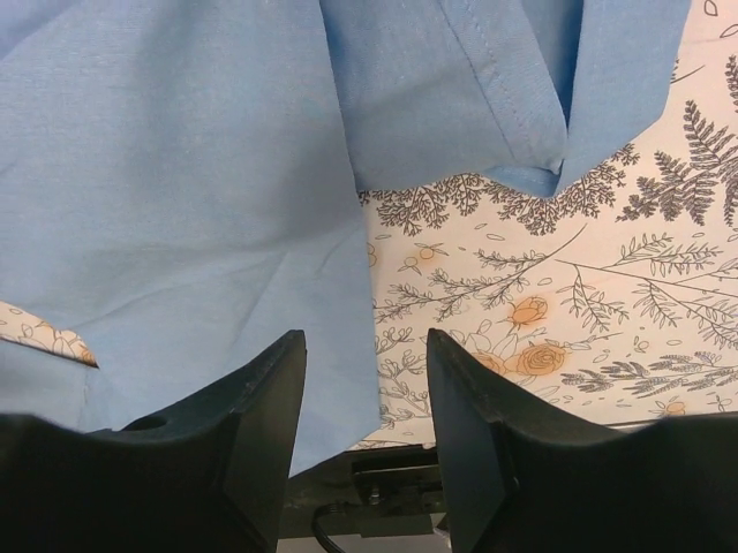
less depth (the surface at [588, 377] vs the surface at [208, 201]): The surface at [208, 201].
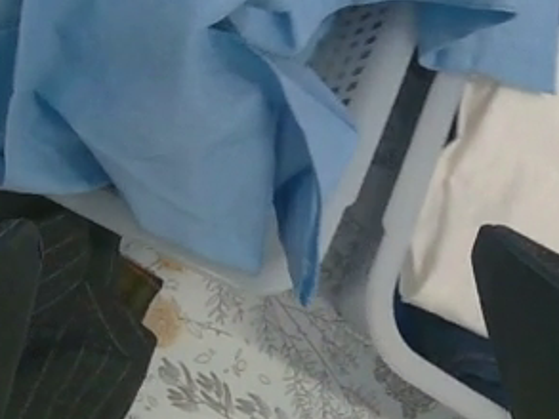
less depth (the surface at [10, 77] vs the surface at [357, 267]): The surface at [10, 77].
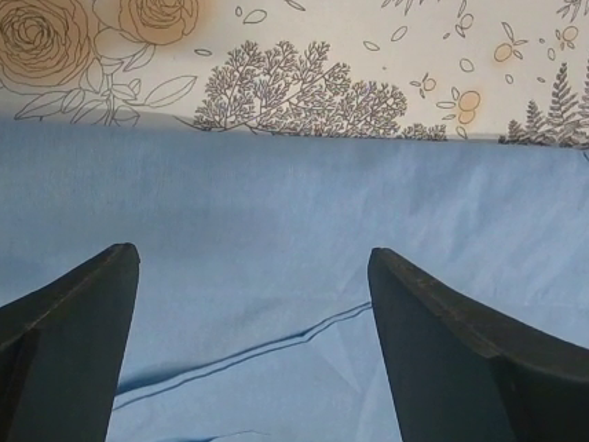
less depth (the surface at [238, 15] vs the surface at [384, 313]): The surface at [384, 313].
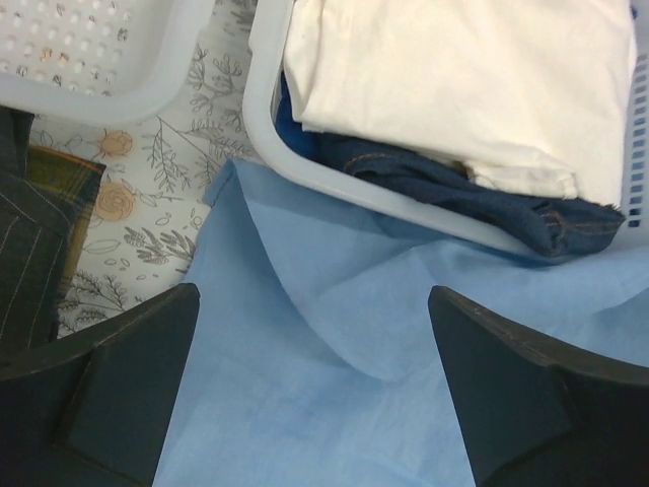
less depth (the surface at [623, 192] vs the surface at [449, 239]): The surface at [449, 239].
